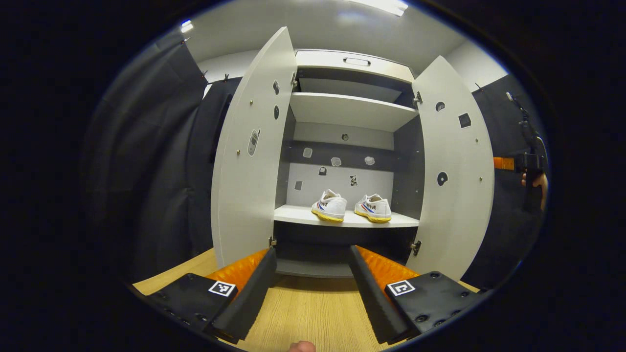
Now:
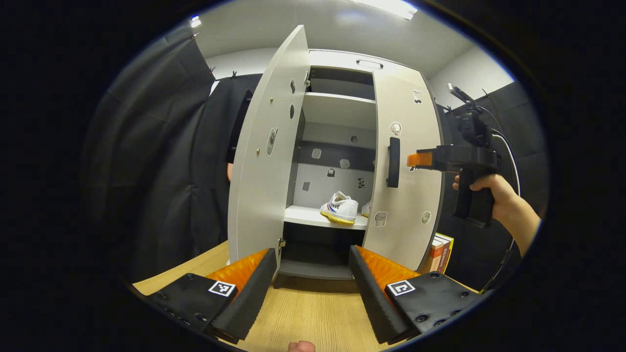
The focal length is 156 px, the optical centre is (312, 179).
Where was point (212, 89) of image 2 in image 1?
[205, 93]
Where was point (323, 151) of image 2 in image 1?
[314, 150]
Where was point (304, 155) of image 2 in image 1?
[295, 155]
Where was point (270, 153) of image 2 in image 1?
[252, 153]
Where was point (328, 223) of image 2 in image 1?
[318, 221]
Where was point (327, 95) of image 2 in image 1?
[316, 94]
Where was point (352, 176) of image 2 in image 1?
[344, 174]
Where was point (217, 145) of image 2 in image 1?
[212, 147]
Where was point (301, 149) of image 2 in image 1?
[292, 149]
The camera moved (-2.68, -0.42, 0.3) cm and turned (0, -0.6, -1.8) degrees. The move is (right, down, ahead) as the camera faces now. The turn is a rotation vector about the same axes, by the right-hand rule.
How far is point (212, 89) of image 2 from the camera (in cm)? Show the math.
In image 1: (205, 93)
Lens distortion: too large to triangulate
Depth: about 75.8 cm
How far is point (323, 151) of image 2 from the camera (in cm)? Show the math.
In image 1: (314, 150)
Lens distortion: small
Corrected for the turn = (314, 150) rotated by (0, 0.6, 1.8) degrees = (317, 150)
Shift in x = 317 - 323 = -6 px, too small to triangulate
Depth: about 68.3 cm
